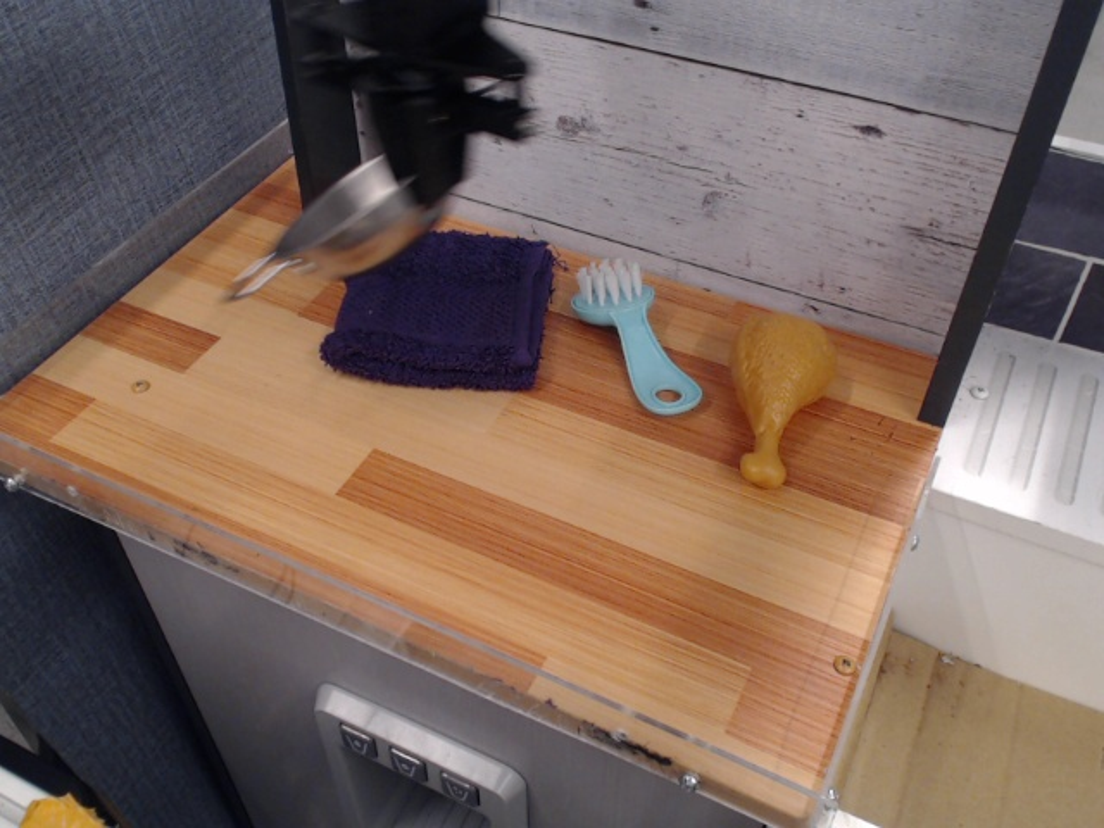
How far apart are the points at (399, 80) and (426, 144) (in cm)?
2.9
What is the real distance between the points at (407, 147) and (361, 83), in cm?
2.8
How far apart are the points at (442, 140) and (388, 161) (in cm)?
3.0
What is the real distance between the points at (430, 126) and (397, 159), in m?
0.036
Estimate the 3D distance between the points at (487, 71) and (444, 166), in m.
0.061
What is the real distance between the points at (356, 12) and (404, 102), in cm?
3.5
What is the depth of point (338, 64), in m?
0.408
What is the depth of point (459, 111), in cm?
38.5
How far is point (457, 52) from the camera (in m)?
0.373
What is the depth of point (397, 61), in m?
0.376
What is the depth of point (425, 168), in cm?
40.1
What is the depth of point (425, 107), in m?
0.381
